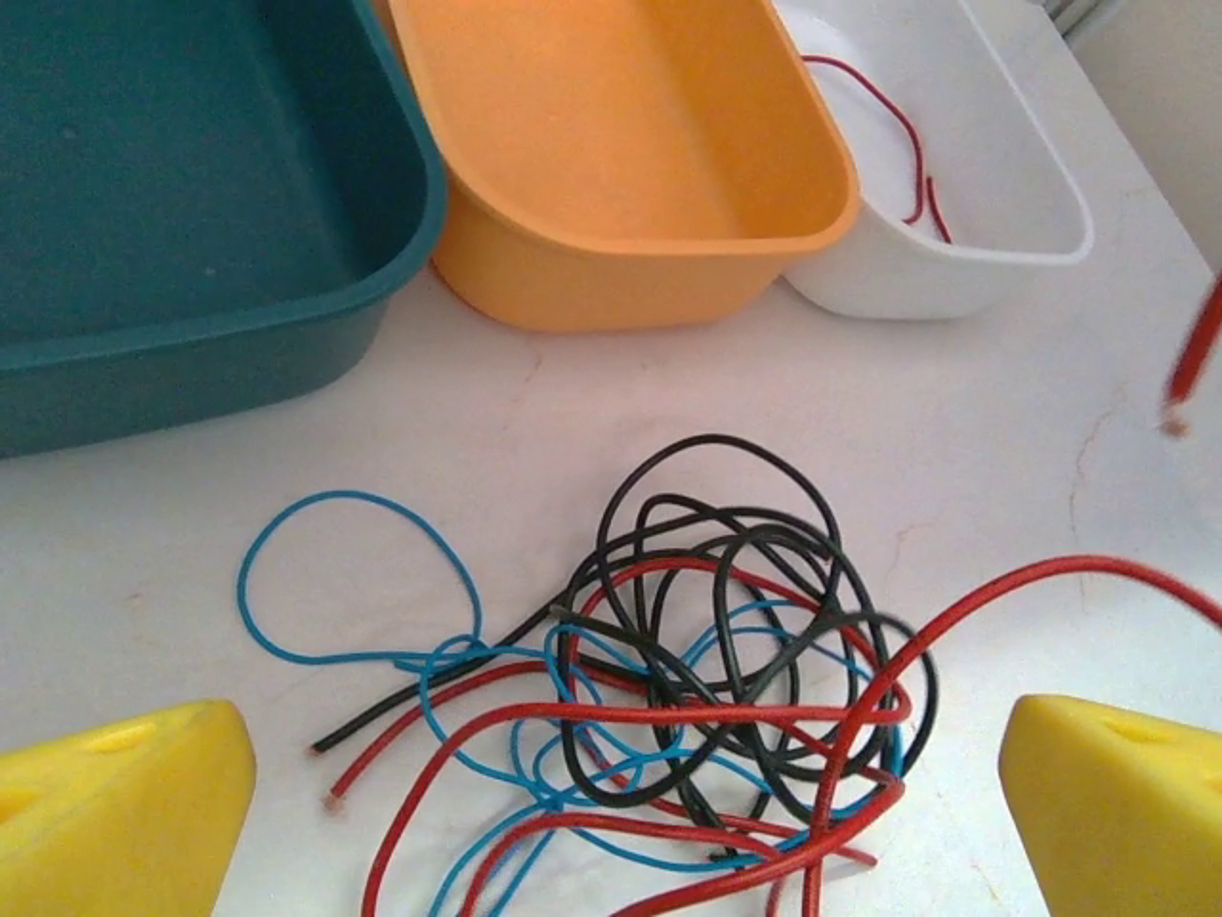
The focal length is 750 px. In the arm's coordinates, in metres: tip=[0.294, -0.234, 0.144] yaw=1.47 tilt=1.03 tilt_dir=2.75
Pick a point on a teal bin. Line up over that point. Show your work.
Teal bin: pixel (222, 180)
Spot straight below the gripper: (420, 813)
Error right in the image ≈ -0.089 m
Error up in the image ≈ 0.188 m
Image right, in the arm's axes = (cos(yaw), sin(yaw)) = (cos(1.47), sin(1.47)) = (0.101, 0.995)
Image up, in the arm's axes = (-sin(yaw), cos(yaw)) = (-0.995, 0.101)
Move = error right × image right + error up × image up = -0.089 × (0.101, 0.995) + 0.188 × (-0.995, 0.101) = (-0.196, -0.070) m
Goal = tip + move = (0.294, -0.234) + (-0.196, -0.070) = (0.098, -0.304) m
Length of the move = √((-0.196)² + (-0.070)²) = 0.208 m
Already lined up (within 0.02 m)? 0.208 ≥ 0.02, so no
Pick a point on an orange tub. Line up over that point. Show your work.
Orange tub: pixel (646, 153)
Spot straight below the gripper: (420, 813)
Error right in the image ≈ 0.066 m
Error up in the image ≈ 0.269 m
Image right, in the arm's axes = (cos(yaw), sin(yaw)) = (cos(1.47), sin(1.47)) = (0.101, 0.995)
Image up, in the arm's axes = (-sin(yaw), cos(yaw)) = (-0.995, 0.101)
Move = error right × image right + error up × image up = 0.066 × (0.101, 0.995) + 0.269 × (-0.995, 0.101) = (-0.261, 0.093) m
Goal = tip + move = (0.294, -0.234) + (-0.261, 0.093) = (0.033, -0.141) m
Length of the move = √((-0.261)² + 0.093²) = 0.277 m
Already lined up (within 0.02 m)? 0.277 ≥ 0.02, so no
